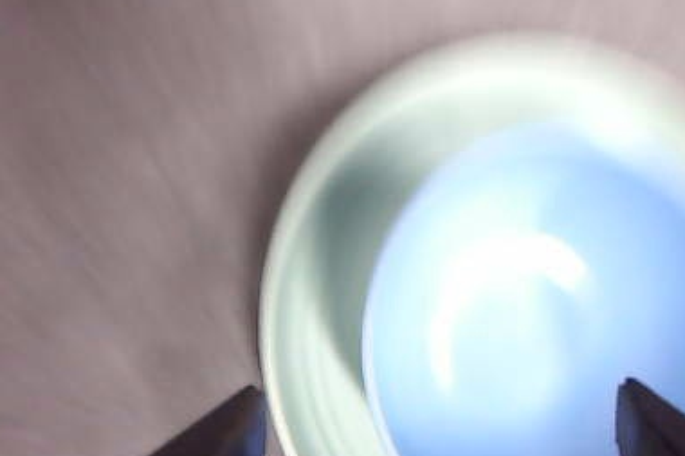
Should the TCP slide left or right to align with the bowl @ (557, 337)?
A) left B) right
B

how far do I still have to push forward to be even with the bowl @ (557, 337)
A) 171 mm B) 505 mm C) 294 mm D) 99 mm
A

